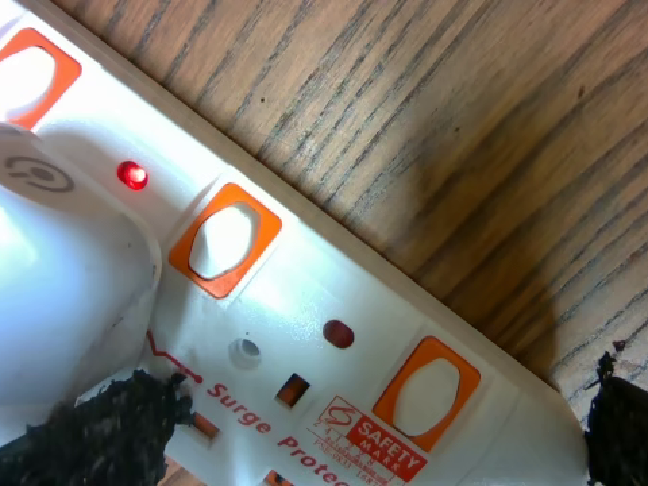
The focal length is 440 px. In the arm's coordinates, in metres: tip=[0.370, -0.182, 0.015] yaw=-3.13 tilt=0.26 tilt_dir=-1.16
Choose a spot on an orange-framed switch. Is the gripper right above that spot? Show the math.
Orange-framed switch: at (29, 39)
Where the gripper would land: (383, 401)
Error right in the image ≈ -0.077 m
Error up in the image ≈ 0.076 m
Image right, in the arm's axes = (cos(yaw), sin(yaw)) = (cos(-3.13), sin(-3.13)) = (-1.000, -0.012)
Image up, in the arm's axes = (-sin(yaw), cos(yaw)) = (0.012, -1.000)
Move = error right · image right + error up · image up = -0.077 · (-1.000, -0.012) + 0.076 · (0.012, -1.000) = (0.078, -0.075) m
New position = tip + move = (0.370, -0.182) + (0.078, -0.075) = (0.448, -0.257) m
Length of the move = √(0.078² + (-0.075)²) = 0.108 m
Lined up (within 0.02 m)? 0.108 ≥ 0.02, so no
